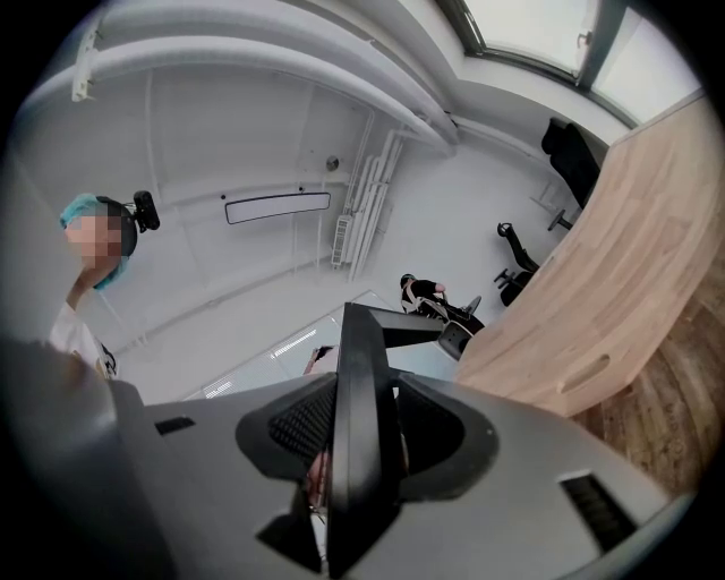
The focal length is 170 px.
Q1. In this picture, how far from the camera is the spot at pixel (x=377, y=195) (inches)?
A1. 98.6 inches

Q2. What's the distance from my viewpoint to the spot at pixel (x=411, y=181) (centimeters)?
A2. 242.1 centimeters

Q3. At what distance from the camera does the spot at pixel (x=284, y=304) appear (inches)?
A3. 108.9 inches

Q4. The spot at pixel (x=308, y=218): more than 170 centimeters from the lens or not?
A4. yes

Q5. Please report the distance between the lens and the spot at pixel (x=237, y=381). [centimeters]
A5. 179.8 centimeters

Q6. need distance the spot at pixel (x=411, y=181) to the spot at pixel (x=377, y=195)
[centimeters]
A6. 59.8 centimeters

